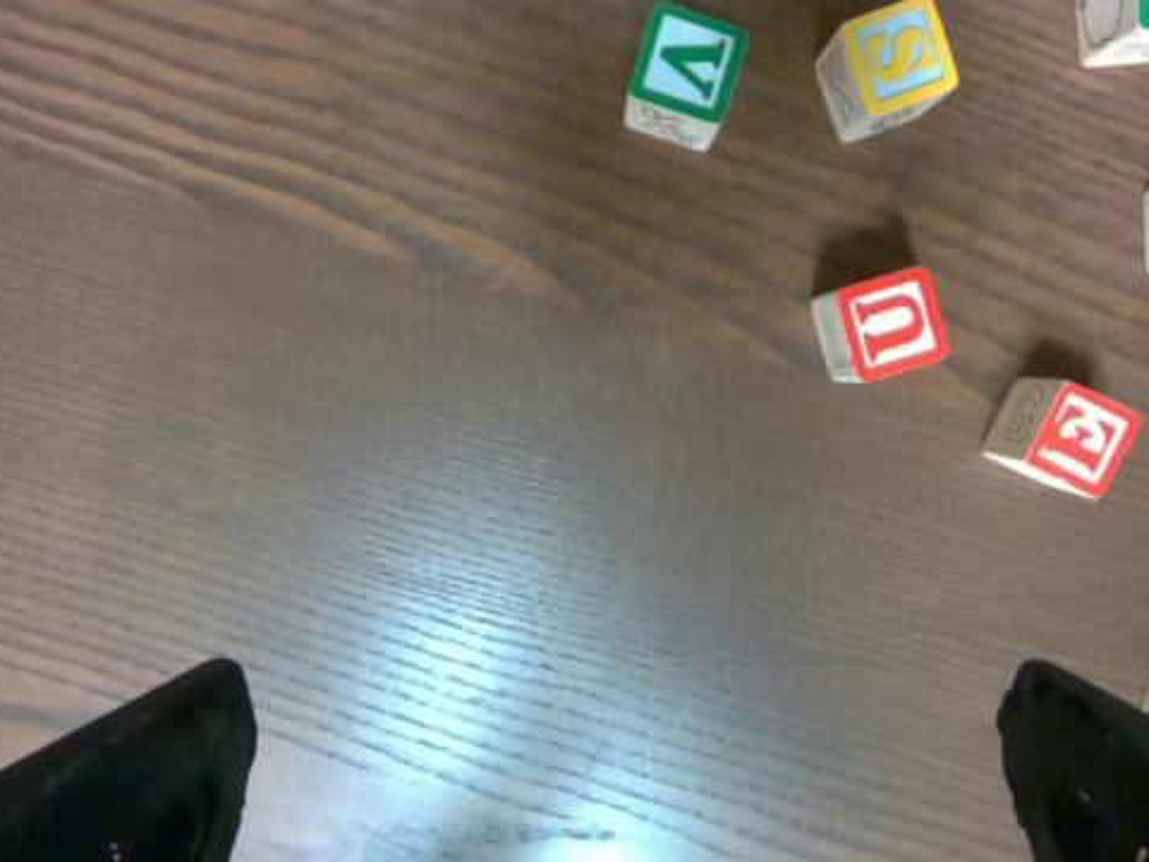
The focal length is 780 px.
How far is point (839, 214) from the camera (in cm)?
26.8
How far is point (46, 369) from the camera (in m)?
0.263
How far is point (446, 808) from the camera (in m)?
0.280
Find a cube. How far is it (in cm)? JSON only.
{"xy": [884, 61], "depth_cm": 23.5}
